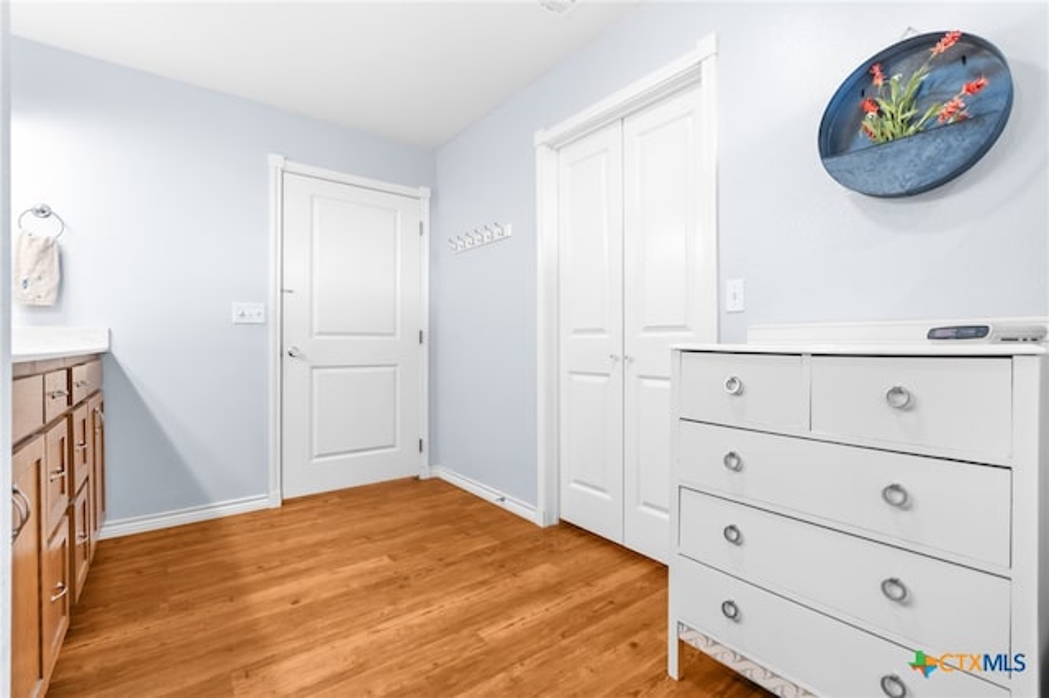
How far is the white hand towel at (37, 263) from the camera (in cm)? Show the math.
Endpoints: (38, 232), (36, 307)
True size: about 34.3 cm
Apparent size = sqrt((38 - 36)^2 + (307 - 232)^2) = 75 px
Focal length: about 490 px
Distance = focal length * true size / apparent size = 490 * 34.3 / 75 = 224.1 cm
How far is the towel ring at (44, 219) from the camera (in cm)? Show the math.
Endpoints: (17, 217), (66, 227)
True size: about 23.4 cm
Apparent size = sqrt((66 - 17)^2 + (227 - 217)^2) = 50 px
Distance = focal length * true size / apparent size = 490 * 23.4 / 50 = 229.3 cm
